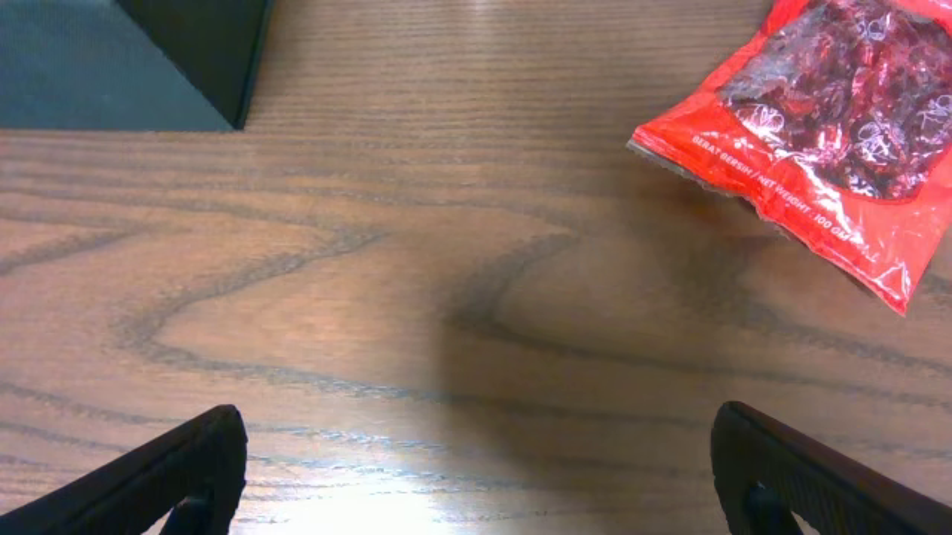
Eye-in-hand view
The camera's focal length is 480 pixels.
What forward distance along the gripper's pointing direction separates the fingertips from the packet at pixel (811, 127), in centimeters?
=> Something like 10.9 centimeters.
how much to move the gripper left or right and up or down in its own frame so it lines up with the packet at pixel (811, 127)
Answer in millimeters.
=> It's 123 millimeters to the right and 45 millimeters up.
